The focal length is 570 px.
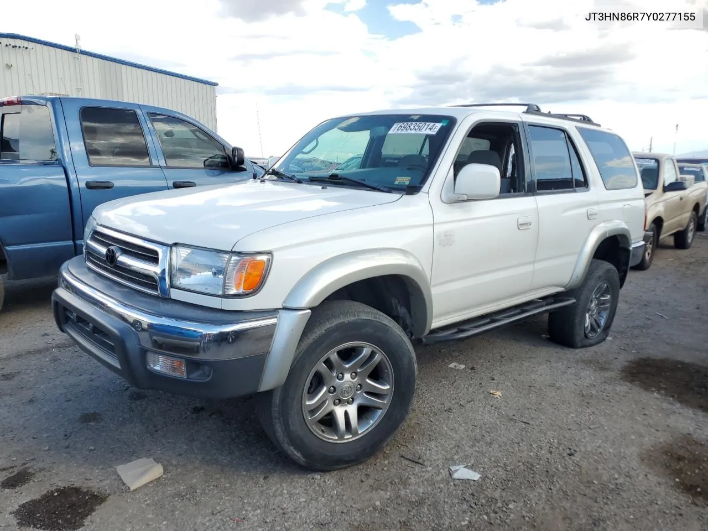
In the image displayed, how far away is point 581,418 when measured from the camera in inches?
140

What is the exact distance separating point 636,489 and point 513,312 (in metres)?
1.50

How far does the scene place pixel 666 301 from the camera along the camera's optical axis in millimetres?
6750

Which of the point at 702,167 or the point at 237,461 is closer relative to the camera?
the point at 237,461

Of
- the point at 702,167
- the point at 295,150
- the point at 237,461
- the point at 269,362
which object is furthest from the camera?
the point at 702,167

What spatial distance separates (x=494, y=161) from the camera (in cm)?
399

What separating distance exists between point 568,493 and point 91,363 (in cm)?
333

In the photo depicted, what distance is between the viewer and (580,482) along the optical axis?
9.40 feet

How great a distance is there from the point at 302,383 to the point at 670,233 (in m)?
9.04

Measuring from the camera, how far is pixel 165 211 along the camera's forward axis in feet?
9.69

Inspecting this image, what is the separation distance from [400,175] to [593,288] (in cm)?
219

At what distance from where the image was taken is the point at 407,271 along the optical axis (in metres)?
3.03

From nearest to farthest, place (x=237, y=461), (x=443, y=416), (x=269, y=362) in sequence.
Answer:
(x=269, y=362) → (x=237, y=461) → (x=443, y=416)

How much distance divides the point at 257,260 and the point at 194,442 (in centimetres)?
130

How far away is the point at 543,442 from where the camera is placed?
3252 mm

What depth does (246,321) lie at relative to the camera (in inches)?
96.1

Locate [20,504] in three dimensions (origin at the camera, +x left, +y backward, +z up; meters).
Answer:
(1.51, -2.57, -1.08)

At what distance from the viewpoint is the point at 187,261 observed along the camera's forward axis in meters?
2.55

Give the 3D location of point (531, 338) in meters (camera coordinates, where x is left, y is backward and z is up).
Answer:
(-1.61, -5.16, -0.66)

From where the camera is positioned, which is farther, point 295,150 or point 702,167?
point 702,167

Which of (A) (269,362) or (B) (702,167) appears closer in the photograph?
(A) (269,362)

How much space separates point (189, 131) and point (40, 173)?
1698 millimetres

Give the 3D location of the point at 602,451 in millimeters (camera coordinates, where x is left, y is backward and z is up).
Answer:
(-1395, -3176, -1044)
